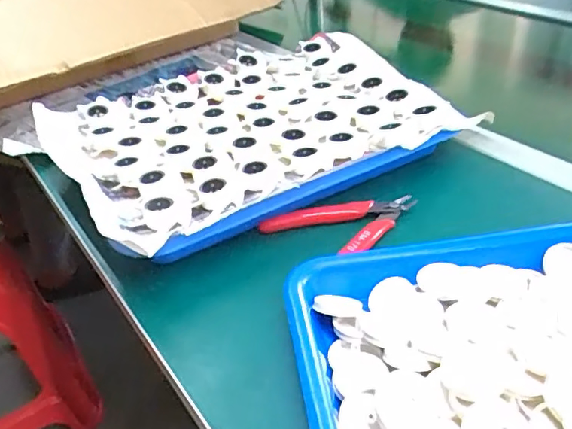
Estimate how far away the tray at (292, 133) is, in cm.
50.4
